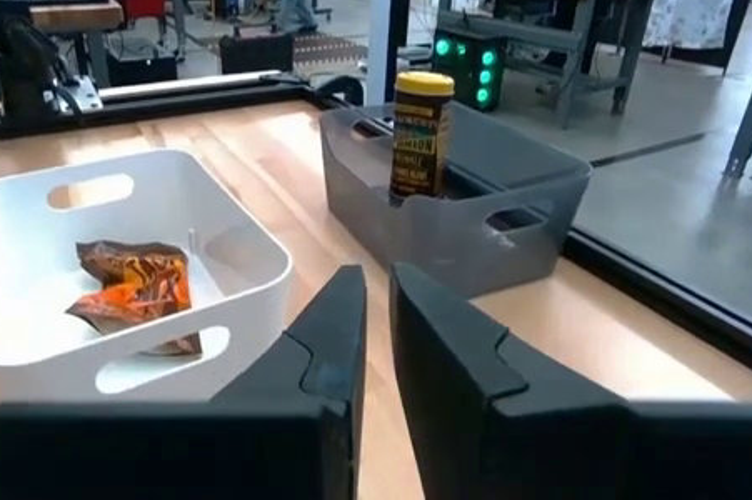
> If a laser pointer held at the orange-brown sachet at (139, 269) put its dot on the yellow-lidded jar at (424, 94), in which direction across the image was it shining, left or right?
right
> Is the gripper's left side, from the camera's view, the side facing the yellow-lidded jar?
no
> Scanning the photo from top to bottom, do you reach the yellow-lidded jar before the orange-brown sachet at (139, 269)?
yes
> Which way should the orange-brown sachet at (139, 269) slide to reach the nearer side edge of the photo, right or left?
left
